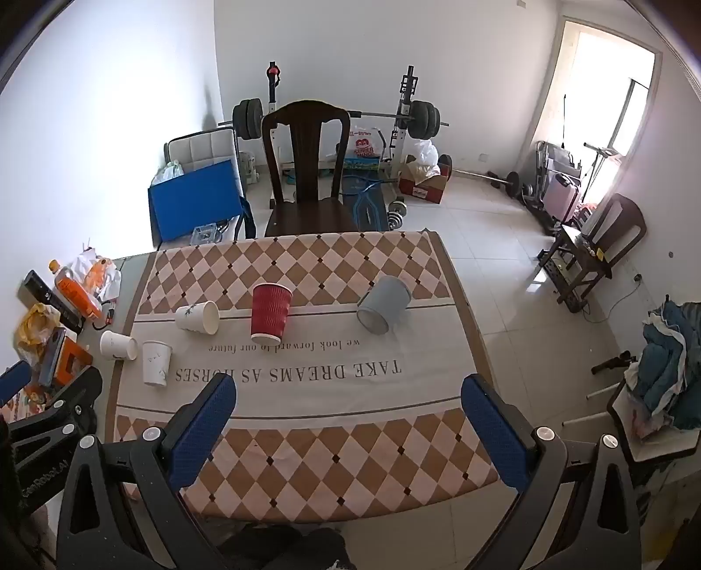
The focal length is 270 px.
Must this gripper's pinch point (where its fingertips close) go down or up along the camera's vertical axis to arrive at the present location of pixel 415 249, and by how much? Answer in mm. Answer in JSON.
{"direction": "up", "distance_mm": 173}

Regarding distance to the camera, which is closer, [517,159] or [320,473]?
[320,473]

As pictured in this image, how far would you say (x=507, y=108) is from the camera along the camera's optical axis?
1.745 m

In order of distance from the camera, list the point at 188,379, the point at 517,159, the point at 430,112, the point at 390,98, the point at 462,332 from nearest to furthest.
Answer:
the point at 188,379 < the point at 462,332 < the point at 430,112 < the point at 390,98 < the point at 517,159

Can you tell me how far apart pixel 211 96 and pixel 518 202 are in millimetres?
3028

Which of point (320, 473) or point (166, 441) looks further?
point (320, 473)

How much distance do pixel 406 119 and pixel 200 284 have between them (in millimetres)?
1854

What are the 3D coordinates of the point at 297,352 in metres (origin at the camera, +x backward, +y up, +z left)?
(-0.538, -0.110, 0.105)

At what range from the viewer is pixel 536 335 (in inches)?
55.17

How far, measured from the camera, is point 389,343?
22.16 inches

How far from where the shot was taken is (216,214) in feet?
3.744

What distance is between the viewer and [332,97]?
1.699 m

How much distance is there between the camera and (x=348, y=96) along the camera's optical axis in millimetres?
1700

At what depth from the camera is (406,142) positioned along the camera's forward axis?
1.892 m

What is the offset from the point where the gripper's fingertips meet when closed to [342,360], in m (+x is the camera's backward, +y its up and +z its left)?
(-0.406, -0.088, 0.013)

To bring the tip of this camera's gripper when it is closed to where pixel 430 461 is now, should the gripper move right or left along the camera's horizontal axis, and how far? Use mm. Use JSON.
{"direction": "right", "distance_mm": 152}

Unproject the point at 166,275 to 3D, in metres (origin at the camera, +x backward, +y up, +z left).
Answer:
(-0.630, 0.065, 0.509)

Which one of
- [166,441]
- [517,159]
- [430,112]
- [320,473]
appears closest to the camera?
[166,441]

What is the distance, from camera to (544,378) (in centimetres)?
122.9

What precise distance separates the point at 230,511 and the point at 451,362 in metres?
0.541

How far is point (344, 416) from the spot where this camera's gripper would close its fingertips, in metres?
0.386

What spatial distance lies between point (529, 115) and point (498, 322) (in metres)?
2.191

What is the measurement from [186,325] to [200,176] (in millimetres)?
901

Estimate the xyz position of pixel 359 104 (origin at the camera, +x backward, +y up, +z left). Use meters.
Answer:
(-1.767, 1.560, -0.088)

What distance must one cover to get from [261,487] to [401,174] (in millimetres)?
2233

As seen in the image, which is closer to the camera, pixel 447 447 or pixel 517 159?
pixel 447 447

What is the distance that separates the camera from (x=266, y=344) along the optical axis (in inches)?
21.14
